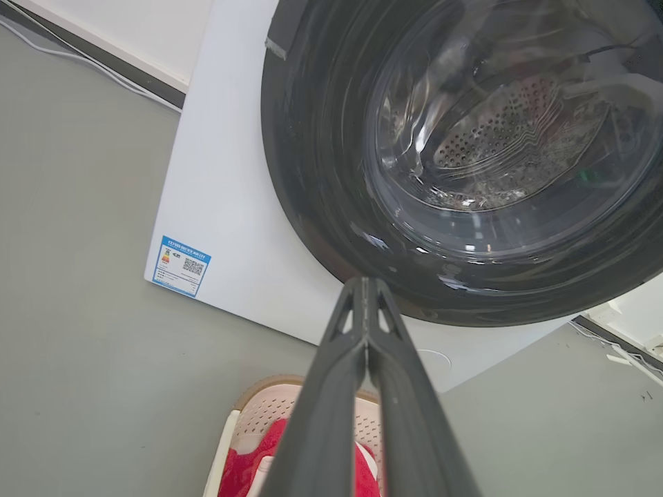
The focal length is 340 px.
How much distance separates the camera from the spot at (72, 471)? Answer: approx. 39.0cm
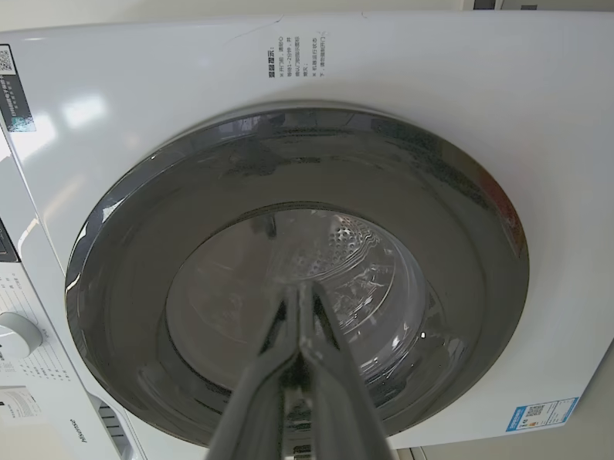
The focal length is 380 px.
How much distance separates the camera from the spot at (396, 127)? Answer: approx. 25.6cm
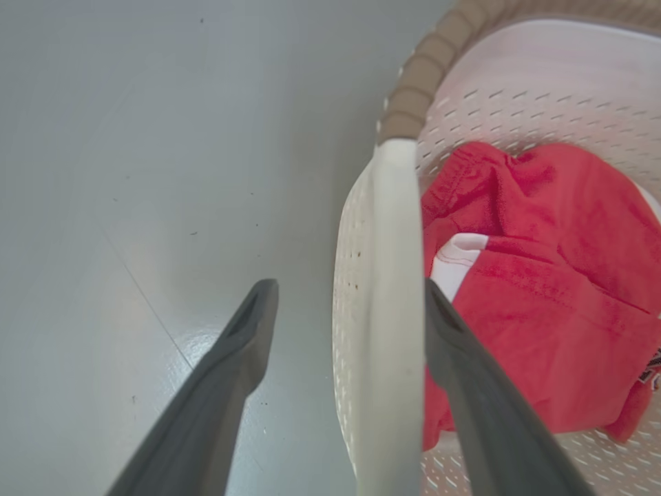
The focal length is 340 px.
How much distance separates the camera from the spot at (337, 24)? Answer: approx. 23.1cm
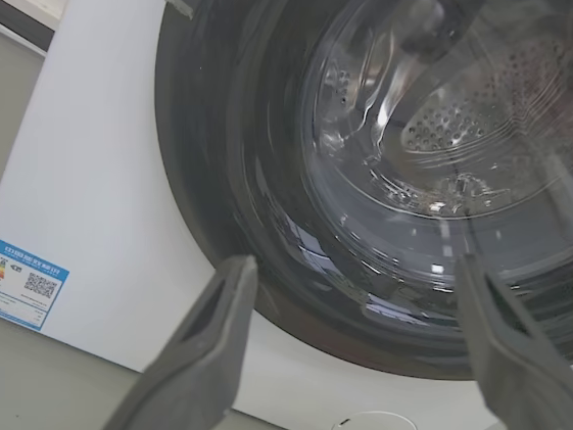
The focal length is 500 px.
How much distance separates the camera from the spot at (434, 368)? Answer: approx. 46.0cm
